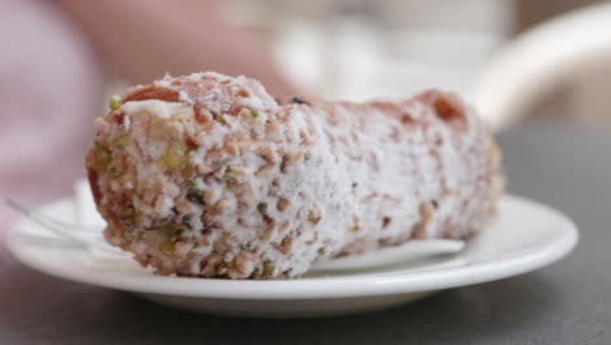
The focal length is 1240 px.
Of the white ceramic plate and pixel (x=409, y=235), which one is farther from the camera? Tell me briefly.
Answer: I'd go with pixel (x=409, y=235).
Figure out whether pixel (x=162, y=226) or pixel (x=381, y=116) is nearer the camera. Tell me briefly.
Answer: Looks like pixel (x=162, y=226).
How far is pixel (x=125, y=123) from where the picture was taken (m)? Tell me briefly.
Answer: Maybe 0.362 m.
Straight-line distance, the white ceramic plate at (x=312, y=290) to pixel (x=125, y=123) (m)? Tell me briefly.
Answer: My estimate is 0.073 m.
